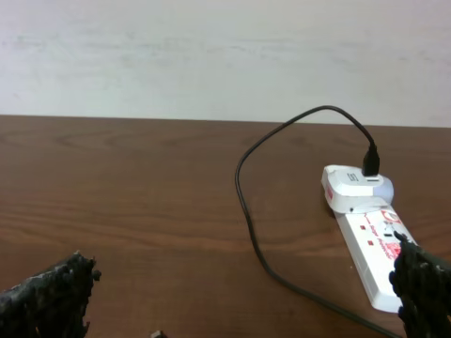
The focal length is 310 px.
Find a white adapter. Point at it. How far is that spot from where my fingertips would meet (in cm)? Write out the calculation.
Where the fingertips would meet: at (233, 279), depth ≈ 9.5 cm
White adapter: at (359, 195), depth ≈ 32.9 cm
Ahead = object depth − fingertip depth = 32.9 − 9.5 = 23.4 cm
Right of the fingertips ≈ 13.6 cm
Down from the fingertips ≈ -0.4 cm
Total distance = √(ahead² + right² + down²) = √(23.4² + 13.6² + (-0.4)²) = 27.1 cm
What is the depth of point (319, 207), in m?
0.381
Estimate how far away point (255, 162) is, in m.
0.470
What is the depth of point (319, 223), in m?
0.355
